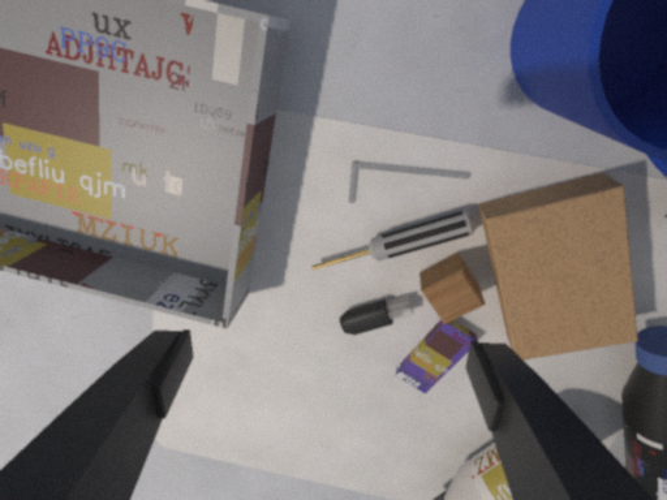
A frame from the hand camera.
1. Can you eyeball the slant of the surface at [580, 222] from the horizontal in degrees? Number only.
0
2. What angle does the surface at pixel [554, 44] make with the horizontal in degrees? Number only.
90
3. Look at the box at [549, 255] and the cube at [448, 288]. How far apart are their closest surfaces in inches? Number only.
0.4
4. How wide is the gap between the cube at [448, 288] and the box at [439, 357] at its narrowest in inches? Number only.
0.3
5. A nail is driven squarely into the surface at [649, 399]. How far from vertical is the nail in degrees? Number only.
55
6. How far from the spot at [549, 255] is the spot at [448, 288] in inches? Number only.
2.2
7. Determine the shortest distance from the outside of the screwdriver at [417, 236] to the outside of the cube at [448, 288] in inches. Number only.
0.4
